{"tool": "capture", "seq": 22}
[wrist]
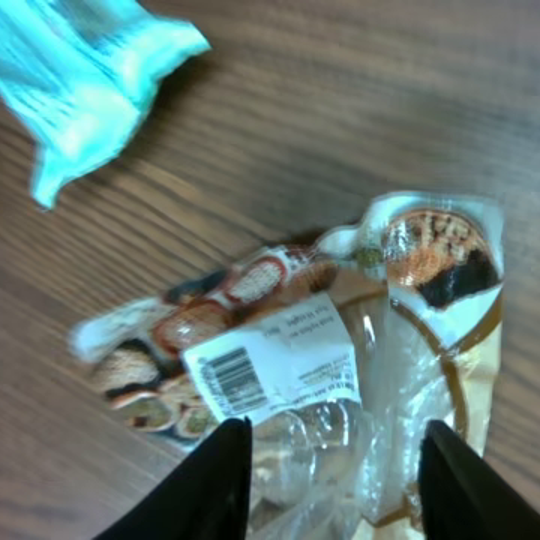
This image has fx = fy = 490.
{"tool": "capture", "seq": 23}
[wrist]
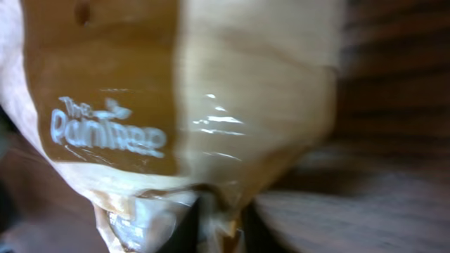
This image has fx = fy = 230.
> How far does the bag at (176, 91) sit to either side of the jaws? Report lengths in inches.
0.8 left
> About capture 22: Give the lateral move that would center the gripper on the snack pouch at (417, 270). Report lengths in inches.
1.1 right
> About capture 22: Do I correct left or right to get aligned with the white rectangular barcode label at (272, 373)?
left
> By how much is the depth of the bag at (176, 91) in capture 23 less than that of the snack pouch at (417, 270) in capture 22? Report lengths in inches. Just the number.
2.7
